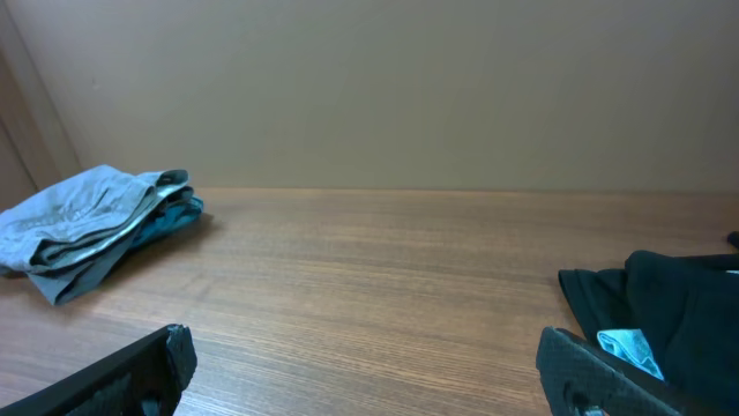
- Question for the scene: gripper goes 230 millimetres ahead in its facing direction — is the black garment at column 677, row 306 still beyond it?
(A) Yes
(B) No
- (B)
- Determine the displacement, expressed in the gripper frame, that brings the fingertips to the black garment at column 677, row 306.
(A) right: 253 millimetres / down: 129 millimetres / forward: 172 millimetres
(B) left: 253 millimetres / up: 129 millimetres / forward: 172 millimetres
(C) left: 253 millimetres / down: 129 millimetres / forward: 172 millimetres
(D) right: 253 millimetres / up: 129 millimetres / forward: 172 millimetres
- (A)
